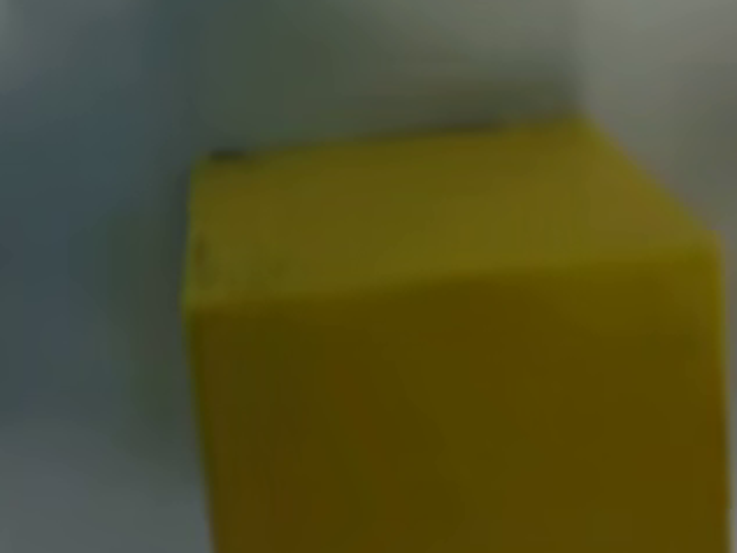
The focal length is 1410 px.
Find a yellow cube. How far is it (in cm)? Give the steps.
Location: (461, 419)
Edges: (203, 457), (726, 409)
Apparent size = sqrt((726 - 203)^2 + (457 - 409)^2) = 525 px
Actual size: about 4.5 cm
Distance from the camera = focal length * actual size / apparent size = 1410 * 4.5 / 525 = 12.1 cm
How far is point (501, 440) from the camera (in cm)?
12.2
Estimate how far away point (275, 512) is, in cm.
12.2
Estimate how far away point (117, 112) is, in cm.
15.8
